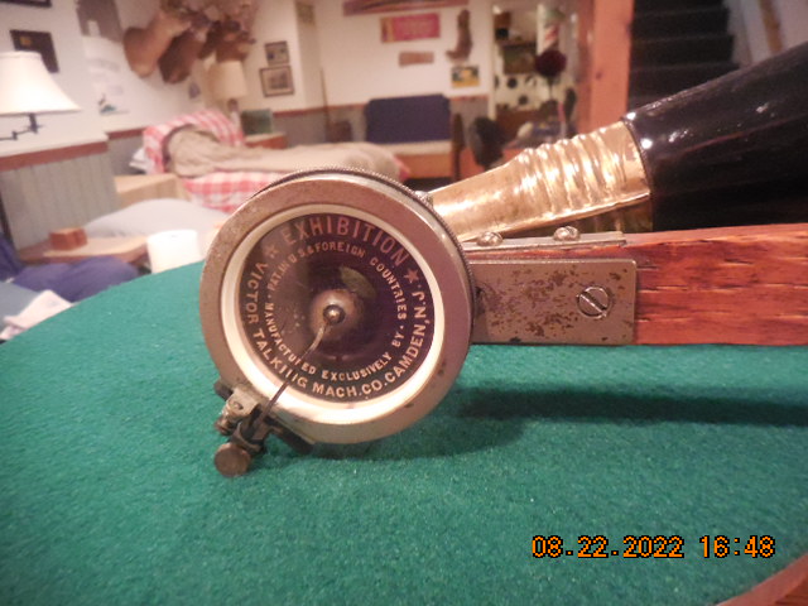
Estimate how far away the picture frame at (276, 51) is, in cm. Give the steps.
Endpoints: (264, 53), (289, 53)
Physical span ≈ 27.6 cm
Apparent span = 289 - 264 = 25 px
Focal length ≈ 580 px
Distance = focal length * physical span / apparent span = 580 * 27.6 / 25 = 640.3 cm
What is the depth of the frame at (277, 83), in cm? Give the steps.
Endpoints: (260, 80), (293, 80)
Physical span ≈ 37.9 cm
Apparent span = 293 - 260 = 33 px
Distance = focal length * physical span / apparent span = 580 * 37.9 / 33 = 666.1 cm
